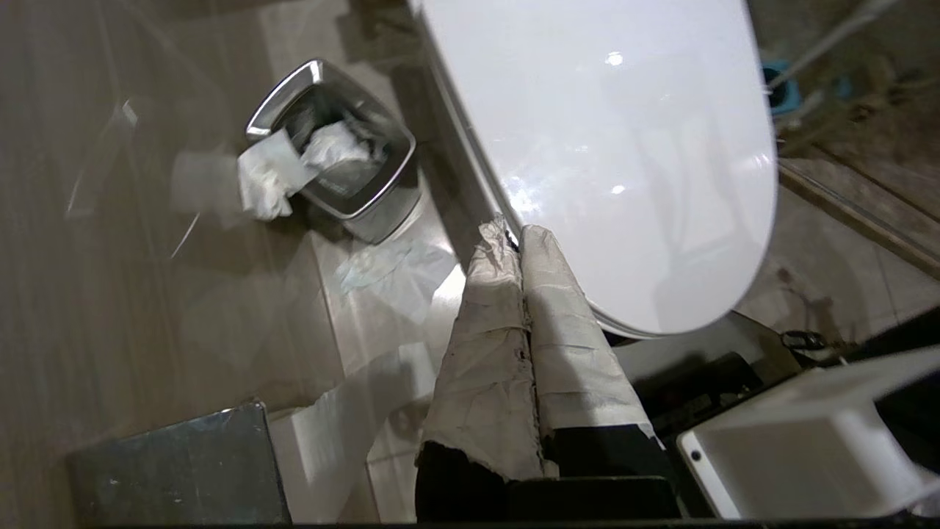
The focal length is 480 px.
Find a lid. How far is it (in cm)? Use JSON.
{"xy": [624, 131], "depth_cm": 56.8}
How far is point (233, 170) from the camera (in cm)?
64.4
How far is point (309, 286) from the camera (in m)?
0.887
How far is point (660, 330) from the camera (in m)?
0.549
